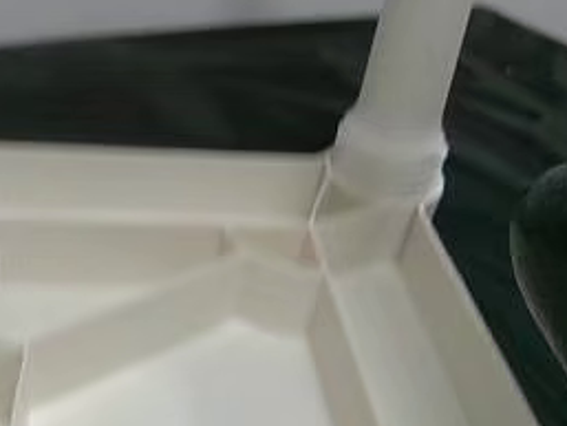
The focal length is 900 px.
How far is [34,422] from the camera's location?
285 millimetres

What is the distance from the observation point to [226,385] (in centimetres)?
31.3

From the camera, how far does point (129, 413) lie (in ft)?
0.974

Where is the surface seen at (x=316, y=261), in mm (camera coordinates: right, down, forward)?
(12, 18, 353)

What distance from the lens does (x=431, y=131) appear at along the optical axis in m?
0.356

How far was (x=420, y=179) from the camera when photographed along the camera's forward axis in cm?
36.4

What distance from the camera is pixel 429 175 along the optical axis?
1.199 feet

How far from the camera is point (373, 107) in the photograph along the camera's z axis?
356mm

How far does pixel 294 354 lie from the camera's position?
1.053ft

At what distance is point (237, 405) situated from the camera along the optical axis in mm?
305

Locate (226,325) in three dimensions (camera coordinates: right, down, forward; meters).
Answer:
(-0.022, 0.041, 0.333)
